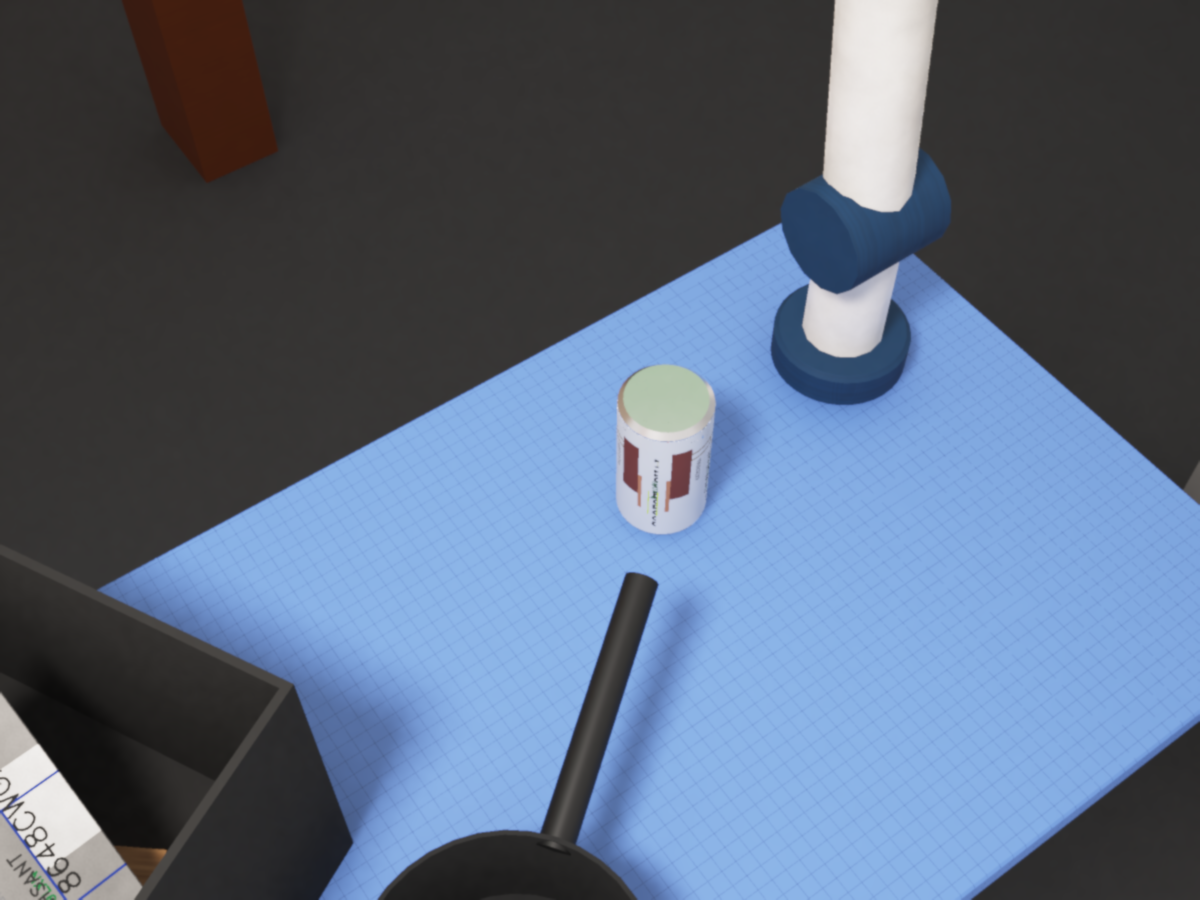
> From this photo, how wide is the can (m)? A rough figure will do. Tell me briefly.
The can: about 0.06 m.
